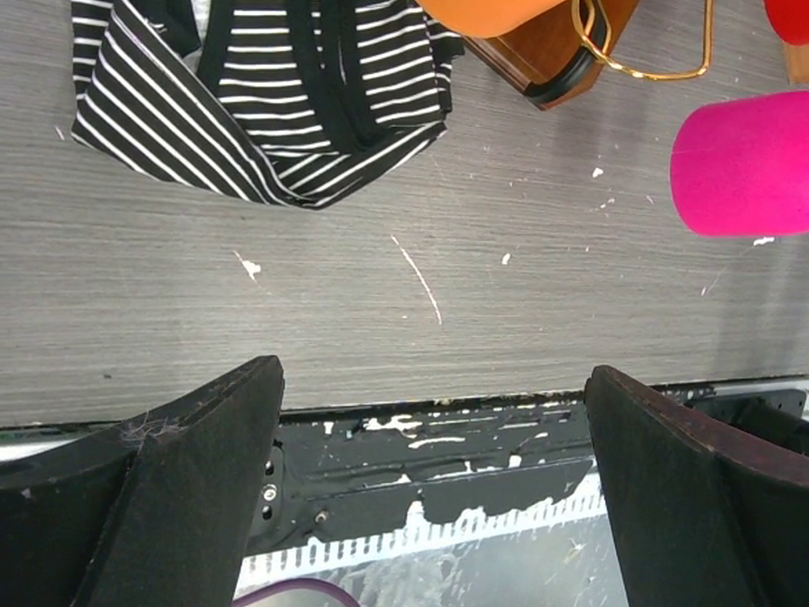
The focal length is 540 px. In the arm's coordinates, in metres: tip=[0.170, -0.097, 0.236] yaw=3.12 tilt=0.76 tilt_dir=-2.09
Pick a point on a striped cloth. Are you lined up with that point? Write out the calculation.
Striped cloth: pixel (310, 87)
Where the gripper would land, going straight down: (289, 257)
Error right in the picture: about 0.012 m
Error up in the picture: about 0.102 m
Picture right, in the arm's axes = (cos(yaw), sin(yaw)) = (cos(3.12), sin(3.12)) = (-1.000, 0.022)
Picture up, in the arm's axes = (-sin(yaw), cos(yaw)) = (-0.022, -1.000)
Move = error right * picture right + error up * picture up = 0.012 * (-1.000, 0.022) + 0.102 * (-0.022, -1.000) = (-0.014, -0.102) m
Goal = tip + move = (0.170, -0.097) + (-0.014, -0.102) = (0.156, -0.199) m
Length of the move = sqrt((-0.014)^2 + (-0.102)^2) = 0.103 m
Lined up (within 0.02 m)? 0.103 >= 0.02, so no
